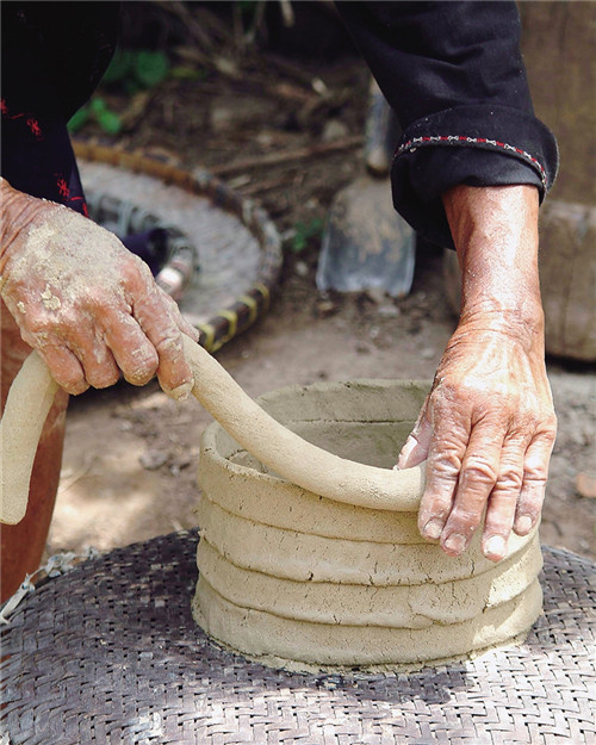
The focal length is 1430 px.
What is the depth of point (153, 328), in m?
0.942
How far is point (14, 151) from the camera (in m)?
1.141
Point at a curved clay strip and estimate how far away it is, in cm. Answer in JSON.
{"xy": [295, 447], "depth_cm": 97.3}
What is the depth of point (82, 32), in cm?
118.4
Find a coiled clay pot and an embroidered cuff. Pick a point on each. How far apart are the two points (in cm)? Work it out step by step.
Coiled clay pot: at (343, 551), depth ≈ 99.0 cm
Embroidered cuff: at (467, 161), depth ≈ 107.9 cm
Offset across the image ≈ 29.9 cm
Depth offset = 107.9 - 99.0 = 8.9 cm
Total distance = sqrt(offset across the image^2 + depth offset^2) = sqrt(29.9^2 + 8.9^2) = 31.2 cm
